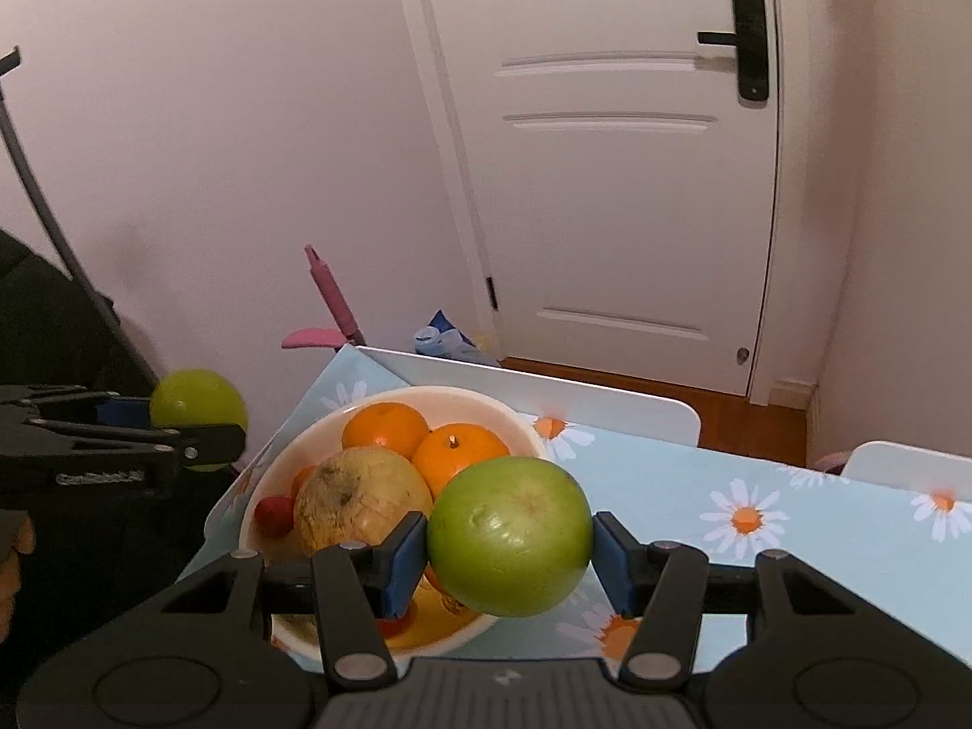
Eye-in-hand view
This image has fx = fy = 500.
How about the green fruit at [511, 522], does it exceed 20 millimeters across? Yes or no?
Yes.
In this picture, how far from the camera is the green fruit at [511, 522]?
Its depth is about 122 millimeters.
